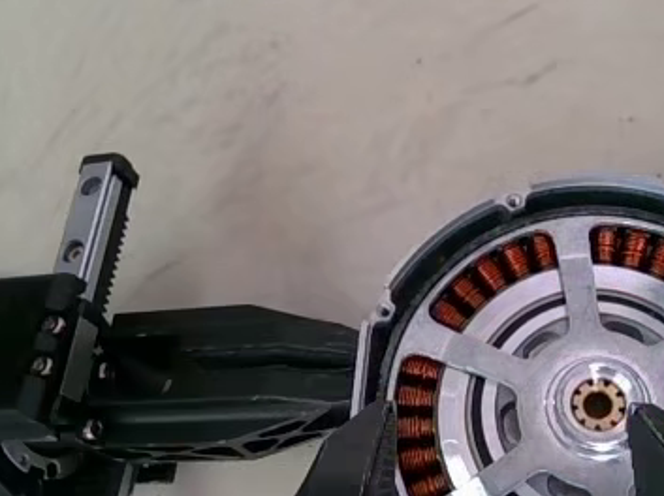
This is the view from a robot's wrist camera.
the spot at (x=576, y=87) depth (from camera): 209 millimeters
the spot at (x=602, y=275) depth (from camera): 125 millimeters
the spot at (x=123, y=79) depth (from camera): 313 millimeters
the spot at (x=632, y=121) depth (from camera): 195 millimeters
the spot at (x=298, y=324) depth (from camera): 181 millimeters
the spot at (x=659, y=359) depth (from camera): 116 millimeters
